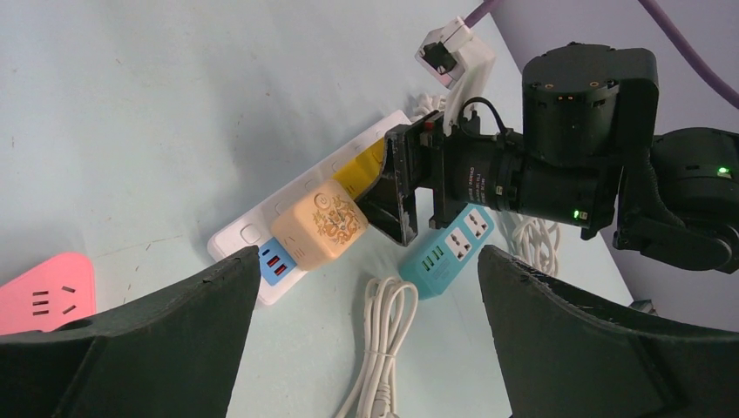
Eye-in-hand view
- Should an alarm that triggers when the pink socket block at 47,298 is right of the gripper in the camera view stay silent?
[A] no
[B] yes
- [B] yes
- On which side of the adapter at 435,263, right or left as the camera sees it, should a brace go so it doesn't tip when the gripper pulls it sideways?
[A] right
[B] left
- [B] left
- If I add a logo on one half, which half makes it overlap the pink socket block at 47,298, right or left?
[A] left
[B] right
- [A] left
